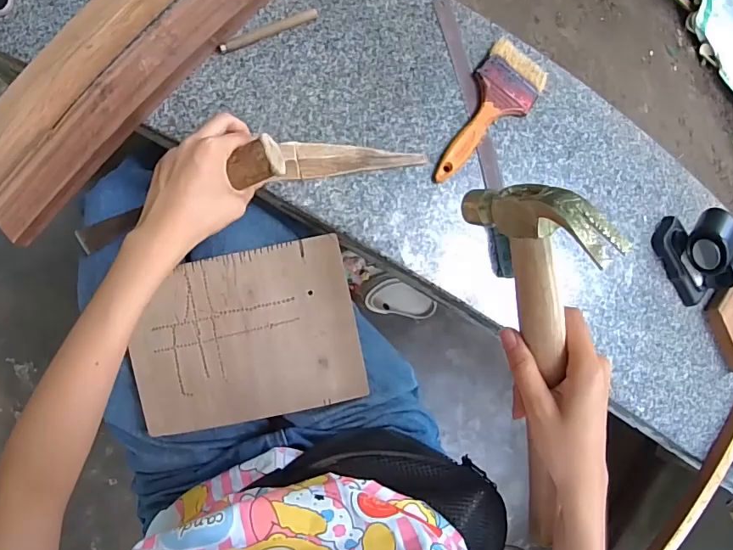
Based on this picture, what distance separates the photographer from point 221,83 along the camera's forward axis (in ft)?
1.547

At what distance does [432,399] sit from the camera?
1136 mm

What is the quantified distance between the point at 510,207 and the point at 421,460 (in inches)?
8.74

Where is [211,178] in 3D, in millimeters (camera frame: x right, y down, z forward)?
(-118, -74, 382)

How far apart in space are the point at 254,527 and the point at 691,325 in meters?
0.549

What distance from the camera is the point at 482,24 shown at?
20.75 inches

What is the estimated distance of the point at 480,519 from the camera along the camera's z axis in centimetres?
39.4

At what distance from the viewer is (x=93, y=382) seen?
33.9cm

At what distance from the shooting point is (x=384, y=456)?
1.348 ft

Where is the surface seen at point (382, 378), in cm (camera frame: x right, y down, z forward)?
(1.8, 10.3, 51.5)

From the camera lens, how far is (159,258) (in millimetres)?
359

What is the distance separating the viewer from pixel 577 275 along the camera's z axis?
52.2 centimetres

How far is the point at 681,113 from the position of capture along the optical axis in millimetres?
1765

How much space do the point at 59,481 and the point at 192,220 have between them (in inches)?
9.04

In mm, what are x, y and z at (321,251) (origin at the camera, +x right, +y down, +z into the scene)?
(-43, -22, 489)

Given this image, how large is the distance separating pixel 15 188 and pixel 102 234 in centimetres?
9.9
